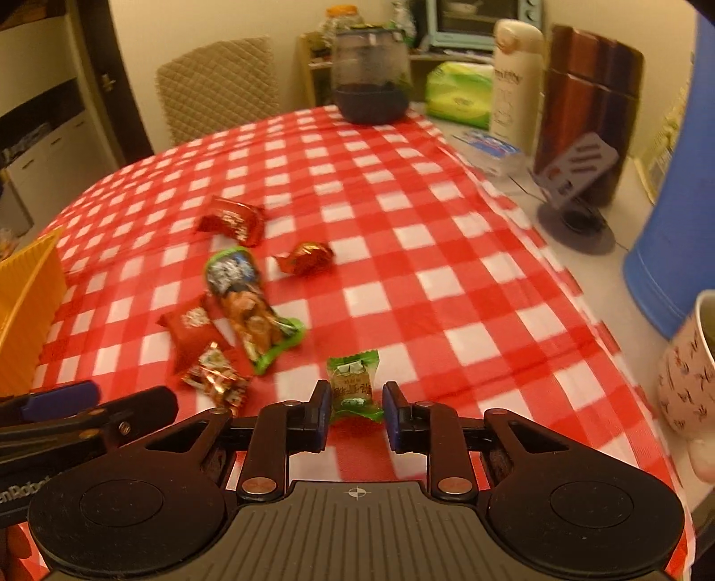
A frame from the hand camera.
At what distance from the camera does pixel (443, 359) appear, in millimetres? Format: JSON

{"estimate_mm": 195}

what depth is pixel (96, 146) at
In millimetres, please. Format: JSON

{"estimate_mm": 2043}

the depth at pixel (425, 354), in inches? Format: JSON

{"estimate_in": 7.8}

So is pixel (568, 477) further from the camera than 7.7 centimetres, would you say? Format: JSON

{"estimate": false}

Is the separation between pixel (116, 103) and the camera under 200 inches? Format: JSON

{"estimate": true}

